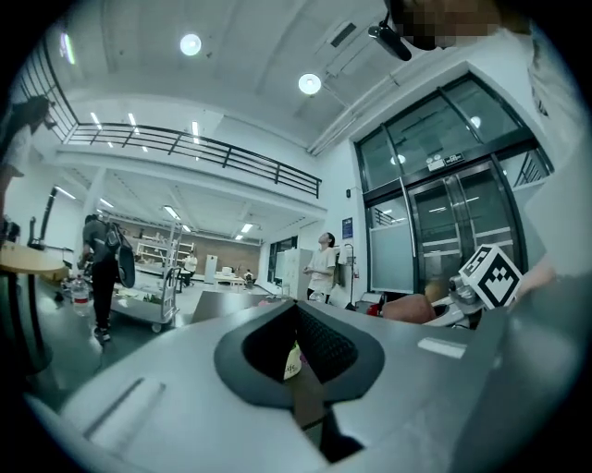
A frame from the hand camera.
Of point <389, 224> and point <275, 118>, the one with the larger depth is point <275, 118>.
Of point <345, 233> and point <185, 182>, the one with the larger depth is point <345, 233>.
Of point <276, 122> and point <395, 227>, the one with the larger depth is point <276, 122>.
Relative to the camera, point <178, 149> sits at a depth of 2.19 m.
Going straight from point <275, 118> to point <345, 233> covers 3.64 m.
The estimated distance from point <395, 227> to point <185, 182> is 3.98 m.
